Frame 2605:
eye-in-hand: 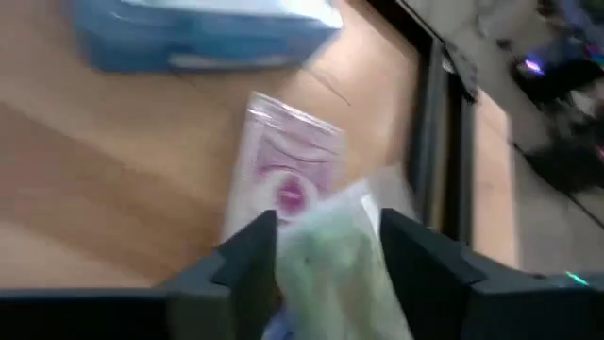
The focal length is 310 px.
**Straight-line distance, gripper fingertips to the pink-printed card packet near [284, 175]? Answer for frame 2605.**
3.9 in, roughly.

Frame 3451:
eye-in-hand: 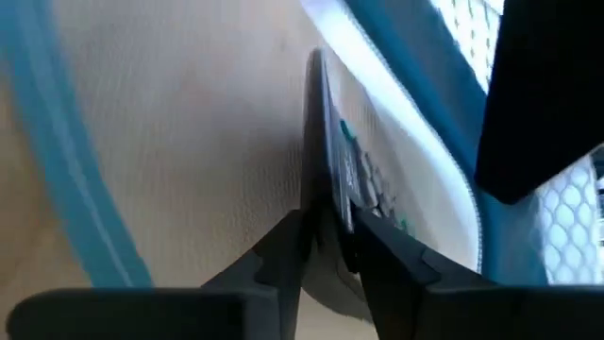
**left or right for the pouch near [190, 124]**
I'd say left.

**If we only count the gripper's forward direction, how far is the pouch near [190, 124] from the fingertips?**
About 2.2 in, forward only.

